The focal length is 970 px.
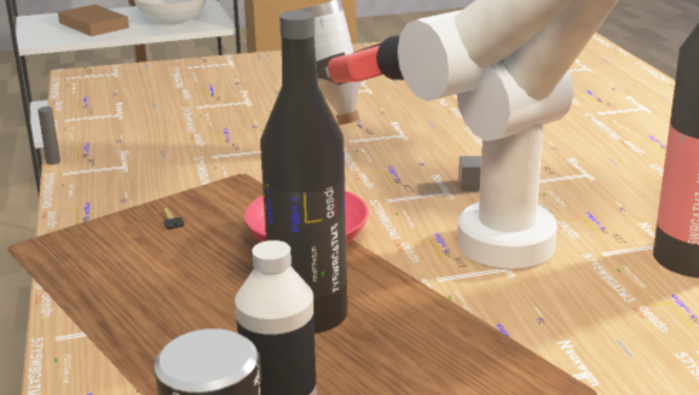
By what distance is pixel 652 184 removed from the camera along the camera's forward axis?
3.951 feet

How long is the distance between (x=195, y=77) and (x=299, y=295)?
0.88 meters

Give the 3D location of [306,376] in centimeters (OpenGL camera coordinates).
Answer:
(-3.5, -14.8, -81.1)

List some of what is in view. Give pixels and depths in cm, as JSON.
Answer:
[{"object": "block", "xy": [469, 173], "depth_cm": 118.3}]

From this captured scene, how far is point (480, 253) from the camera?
1026mm

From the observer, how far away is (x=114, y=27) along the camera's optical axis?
2.41 m

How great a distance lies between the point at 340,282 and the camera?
92.2 cm

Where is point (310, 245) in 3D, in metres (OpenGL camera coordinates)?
(-0.036, -0.044, -0.884)

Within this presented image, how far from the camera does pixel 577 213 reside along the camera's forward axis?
113.8 centimetres

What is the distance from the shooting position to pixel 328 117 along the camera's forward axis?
85.6 centimetres

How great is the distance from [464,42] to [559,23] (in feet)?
0.32

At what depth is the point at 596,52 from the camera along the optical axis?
1.68 metres

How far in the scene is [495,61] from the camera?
935 mm
